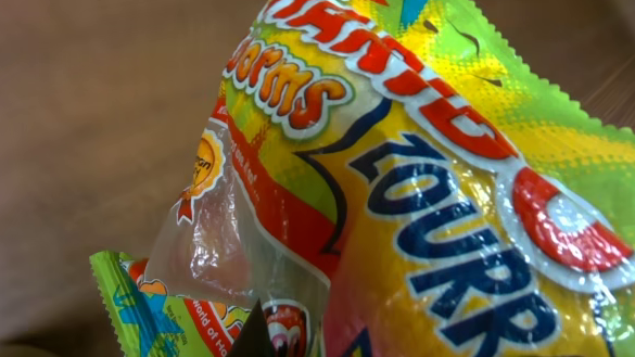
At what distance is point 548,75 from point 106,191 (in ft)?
1.480

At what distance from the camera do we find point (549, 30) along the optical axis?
43.0cm

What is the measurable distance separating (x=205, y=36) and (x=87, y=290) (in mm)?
168

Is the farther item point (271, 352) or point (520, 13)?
point (520, 13)

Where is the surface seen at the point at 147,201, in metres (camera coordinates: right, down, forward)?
(-0.095, 0.013, 0.193)

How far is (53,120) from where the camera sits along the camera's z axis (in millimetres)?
183

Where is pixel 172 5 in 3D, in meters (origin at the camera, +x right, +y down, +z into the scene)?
(-0.096, -0.114, 0.228)

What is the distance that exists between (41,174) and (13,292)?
0.058 meters

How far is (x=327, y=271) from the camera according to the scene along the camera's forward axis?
0.224ft

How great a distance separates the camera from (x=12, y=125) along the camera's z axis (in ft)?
0.572

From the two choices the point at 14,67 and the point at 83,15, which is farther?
the point at 83,15

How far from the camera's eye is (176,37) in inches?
8.83

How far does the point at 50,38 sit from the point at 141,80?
0.051 metres

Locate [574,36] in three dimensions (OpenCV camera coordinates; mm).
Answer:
(326, -180, 452)

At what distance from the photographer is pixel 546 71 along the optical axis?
40.3cm

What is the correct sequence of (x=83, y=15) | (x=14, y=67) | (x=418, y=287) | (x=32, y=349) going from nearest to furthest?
(x=418, y=287)
(x=32, y=349)
(x=14, y=67)
(x=83, y=15)

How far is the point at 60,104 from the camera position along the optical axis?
0.610 feet

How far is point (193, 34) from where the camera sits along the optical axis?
0.230 meters

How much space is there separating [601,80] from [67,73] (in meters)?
0.568

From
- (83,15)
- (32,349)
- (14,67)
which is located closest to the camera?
(32,349)

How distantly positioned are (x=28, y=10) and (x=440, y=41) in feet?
0.749

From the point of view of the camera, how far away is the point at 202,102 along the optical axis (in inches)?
8.68

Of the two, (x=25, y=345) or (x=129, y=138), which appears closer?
(x=25, y=345)
